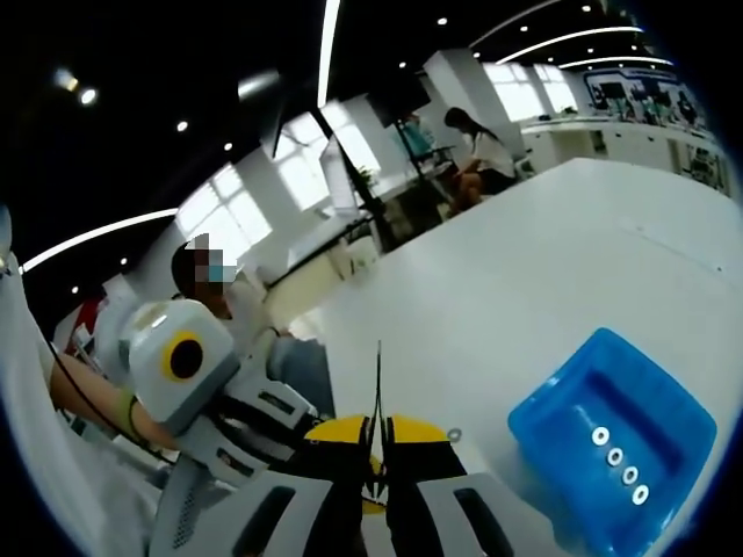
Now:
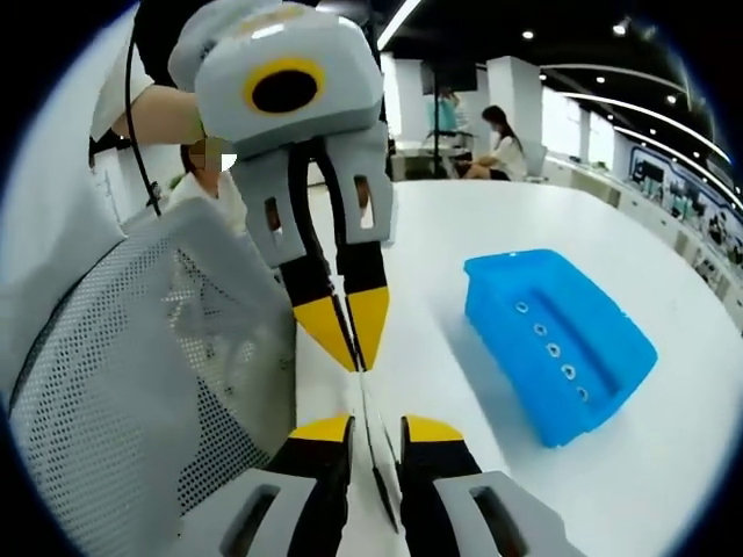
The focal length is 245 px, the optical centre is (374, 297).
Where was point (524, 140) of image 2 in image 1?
[494, 128]
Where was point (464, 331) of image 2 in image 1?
[519, 470]
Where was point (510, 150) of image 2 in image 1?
[487, 144]
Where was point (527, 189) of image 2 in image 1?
[529, 192]
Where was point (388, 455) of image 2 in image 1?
out of view
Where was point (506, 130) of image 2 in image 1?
[474, 127]
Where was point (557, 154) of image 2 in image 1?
[529, 122]
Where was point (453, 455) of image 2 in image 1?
on the gripper
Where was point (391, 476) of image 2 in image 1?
out of view
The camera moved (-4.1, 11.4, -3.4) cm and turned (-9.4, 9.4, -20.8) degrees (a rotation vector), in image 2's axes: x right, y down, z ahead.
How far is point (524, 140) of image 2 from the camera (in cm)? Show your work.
In image 1: (494, 128)
Lens distortion: too large to triangulate
Estimated depth ≈ 155.3 cm
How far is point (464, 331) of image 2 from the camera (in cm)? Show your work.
In image 1: (519, 470)
Lens distortion: too large to triangulate
Estimated depth ≈ 20.8 cm
